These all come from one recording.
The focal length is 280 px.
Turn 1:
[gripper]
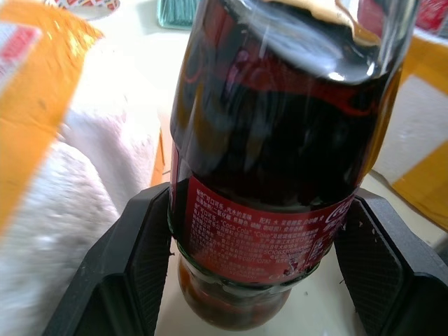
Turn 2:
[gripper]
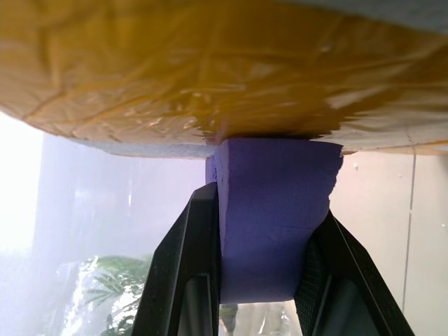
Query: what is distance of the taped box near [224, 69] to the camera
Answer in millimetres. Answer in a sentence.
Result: The camera is 39 mm from the taped box near [224, 69].
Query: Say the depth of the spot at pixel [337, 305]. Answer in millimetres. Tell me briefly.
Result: 62 mm, roughly.
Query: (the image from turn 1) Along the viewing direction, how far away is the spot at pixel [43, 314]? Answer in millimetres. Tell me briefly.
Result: Around 68 mm.
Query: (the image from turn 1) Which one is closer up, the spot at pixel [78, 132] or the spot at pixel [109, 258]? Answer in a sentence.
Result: The nearer one is the spot at pixel [109, 258].
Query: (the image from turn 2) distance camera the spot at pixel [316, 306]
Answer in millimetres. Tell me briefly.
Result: Close to 64 mm.
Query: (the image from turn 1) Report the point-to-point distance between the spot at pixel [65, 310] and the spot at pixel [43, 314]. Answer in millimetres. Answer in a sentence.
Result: The distance is about 17 mm.
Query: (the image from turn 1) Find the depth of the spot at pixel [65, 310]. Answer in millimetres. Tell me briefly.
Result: 58 mm from the camera.
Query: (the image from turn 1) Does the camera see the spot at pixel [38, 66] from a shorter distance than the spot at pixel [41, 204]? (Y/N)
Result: N
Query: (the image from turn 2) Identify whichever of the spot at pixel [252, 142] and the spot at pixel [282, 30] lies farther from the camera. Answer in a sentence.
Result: The spot at pixel [252, 142] is deeper.
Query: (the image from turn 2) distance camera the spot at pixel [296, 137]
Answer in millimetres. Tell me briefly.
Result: Close to 62 mm.
